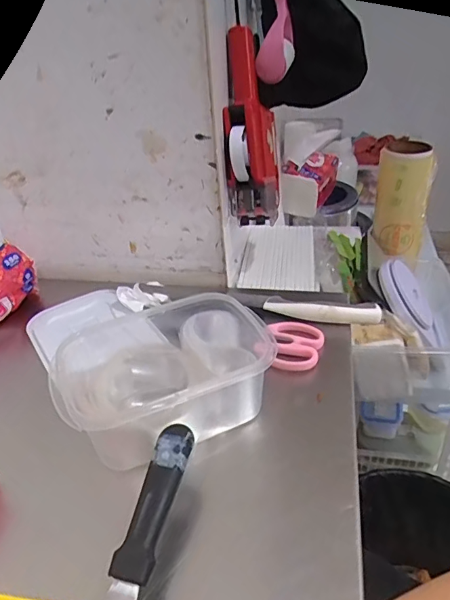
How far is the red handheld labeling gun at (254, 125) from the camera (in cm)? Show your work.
Endpoints: (240, 24), (256, 224)
Actual size ~ 26.2 cm
Apparent size = sqrt((256 - 240)**2 + (224 - 24)**2) = 201 px
Focal length ~ 480 px
Depth = focal length * actual size / apparent size = 480 * 26.2 / 201 = 62.6 cm
